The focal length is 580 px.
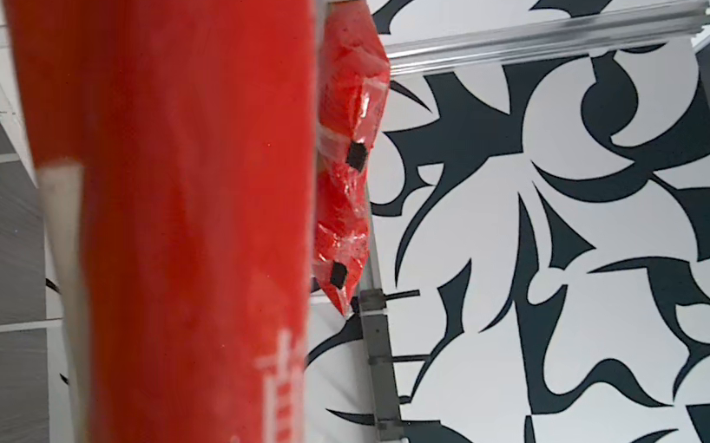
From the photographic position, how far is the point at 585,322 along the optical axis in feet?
2.875

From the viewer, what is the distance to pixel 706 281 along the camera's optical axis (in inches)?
35.82

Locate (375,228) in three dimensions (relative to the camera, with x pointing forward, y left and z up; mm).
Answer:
(864, -18, -10)

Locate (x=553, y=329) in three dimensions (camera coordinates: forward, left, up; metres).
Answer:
(0.869, -0.242, -0.136)

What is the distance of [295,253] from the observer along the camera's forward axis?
52 mm

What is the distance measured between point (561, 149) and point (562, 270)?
0.159 meters

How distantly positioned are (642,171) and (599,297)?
0.176 meters

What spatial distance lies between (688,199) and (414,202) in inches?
13.69

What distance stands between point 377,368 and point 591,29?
1.756 ft

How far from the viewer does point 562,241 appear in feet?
2.945

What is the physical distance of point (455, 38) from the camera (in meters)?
0.909

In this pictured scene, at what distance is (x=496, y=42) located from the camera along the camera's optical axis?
0.923m

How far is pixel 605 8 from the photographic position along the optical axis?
0.930m

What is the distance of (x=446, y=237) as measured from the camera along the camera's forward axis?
0.877 meters

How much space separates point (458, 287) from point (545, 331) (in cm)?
11.8

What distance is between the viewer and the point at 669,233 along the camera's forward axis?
91.9 centimetres

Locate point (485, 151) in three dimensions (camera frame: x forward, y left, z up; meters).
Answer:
(0.913, -0.166, 0.090)

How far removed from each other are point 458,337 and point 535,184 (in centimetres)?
22.8
